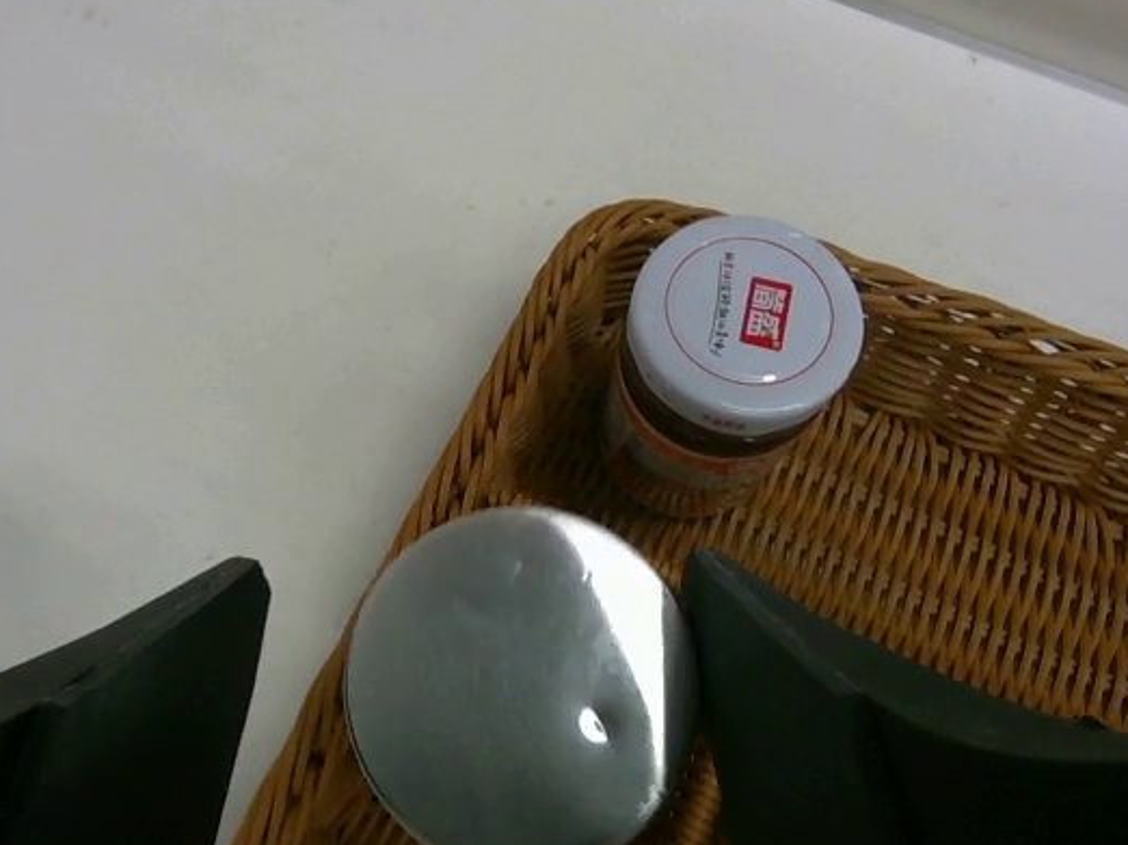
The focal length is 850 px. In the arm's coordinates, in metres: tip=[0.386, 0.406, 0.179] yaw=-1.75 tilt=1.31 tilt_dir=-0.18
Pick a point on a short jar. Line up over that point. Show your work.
Short jar: pixel (744, 316)
Going straight down, the gripper lands at: (472, 573)
Offset right in the image ≈ 0.069 m
Offset up in the image ≈ 0.083 m
Image right, in the arm's axes = (cos(yaw), sin(yaw)) = (cos(-1.75), sin(-1.75)) = (-0.178, -0.984)
Image up, in the arm's axes = (-sin(yaw), cos(yaw)) = (0.984, -0.178)
Move = offset right × image right + offset up × image up = 0.069 × (-0.178, -0.984) + 0.083 × (0.984, -0.178) = (0.069, -0.083) m
New position = tip + move = (0.386, 0.406) + (0.069, -0.083) = (0.455, 0.323) m
Distance to move = √(0.069² + (-0.083)²) = 0.108 m
Already lined up (within 0.02 m)? 0.108 ≥ 0.02, so no
